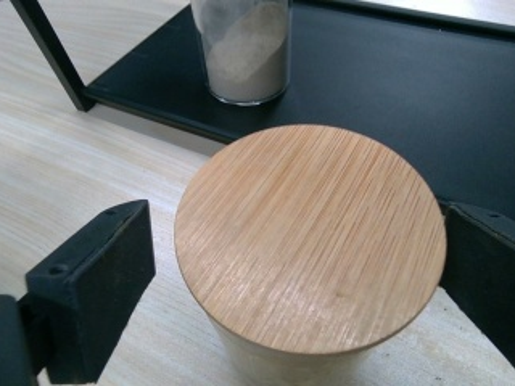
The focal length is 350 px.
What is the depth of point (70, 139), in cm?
28.4
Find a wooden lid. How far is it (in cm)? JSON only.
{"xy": [311, 229], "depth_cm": 8.8}
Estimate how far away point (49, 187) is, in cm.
24.9
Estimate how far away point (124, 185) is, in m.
0.249
